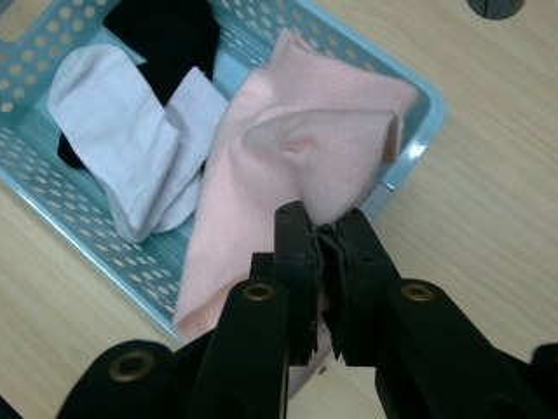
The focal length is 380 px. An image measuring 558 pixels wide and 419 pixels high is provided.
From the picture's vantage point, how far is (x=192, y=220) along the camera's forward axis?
306mm

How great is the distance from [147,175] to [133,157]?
23mm

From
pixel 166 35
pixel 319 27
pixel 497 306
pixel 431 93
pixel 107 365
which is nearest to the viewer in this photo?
pixel 107 365

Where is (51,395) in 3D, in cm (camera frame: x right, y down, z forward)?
(-18.3, 14.9, 30.4)

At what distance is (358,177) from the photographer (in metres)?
0.100

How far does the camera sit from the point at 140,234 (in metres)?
0.282

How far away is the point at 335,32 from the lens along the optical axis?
0.239 m

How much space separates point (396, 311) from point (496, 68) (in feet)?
1.042

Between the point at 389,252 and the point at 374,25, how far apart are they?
19.1 centimetres

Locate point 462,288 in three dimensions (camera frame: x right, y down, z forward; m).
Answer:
(0.141, 0.061, 0.289)

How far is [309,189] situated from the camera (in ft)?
0.373

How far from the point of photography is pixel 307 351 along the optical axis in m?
0.082

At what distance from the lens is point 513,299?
0.937 feet

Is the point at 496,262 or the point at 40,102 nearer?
the point at 496,262

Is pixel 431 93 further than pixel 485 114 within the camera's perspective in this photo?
No

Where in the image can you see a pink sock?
[297,164]

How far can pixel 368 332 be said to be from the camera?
0.079m

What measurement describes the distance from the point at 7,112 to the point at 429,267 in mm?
366
